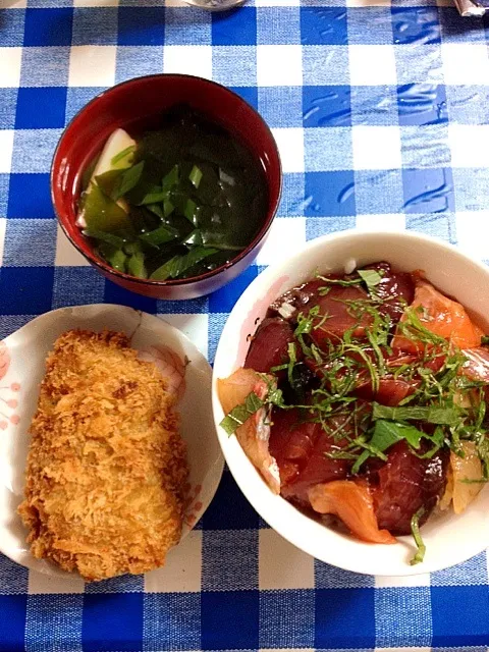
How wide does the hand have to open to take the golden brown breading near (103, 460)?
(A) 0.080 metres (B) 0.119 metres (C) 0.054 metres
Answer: A
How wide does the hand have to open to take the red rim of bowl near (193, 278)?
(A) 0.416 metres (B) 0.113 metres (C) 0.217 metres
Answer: B
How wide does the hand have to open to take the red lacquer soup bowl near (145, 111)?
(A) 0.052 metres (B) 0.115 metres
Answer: B
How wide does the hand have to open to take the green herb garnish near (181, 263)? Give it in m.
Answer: 0.009 metres.
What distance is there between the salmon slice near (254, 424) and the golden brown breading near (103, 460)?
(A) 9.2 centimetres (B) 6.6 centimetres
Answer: A
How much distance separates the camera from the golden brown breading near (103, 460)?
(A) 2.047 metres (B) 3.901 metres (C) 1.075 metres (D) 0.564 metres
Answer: D
